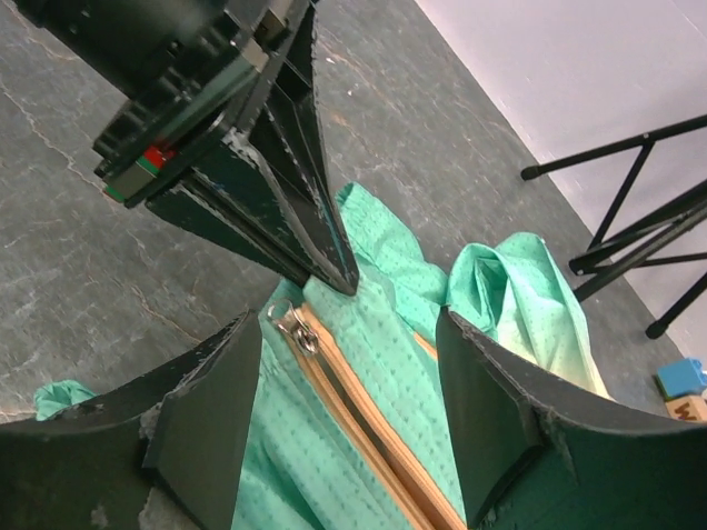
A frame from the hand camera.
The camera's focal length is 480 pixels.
point (391, 108)/the silver zipper slider at (302, 328) farther from lens = point (391, 108)
point (635, 400) distance to camera = 51 centimeters
point (178, 255) range from camera = 29 centimeters
farthest of point (426, 462) and point (108, 91) = point (108, 91)
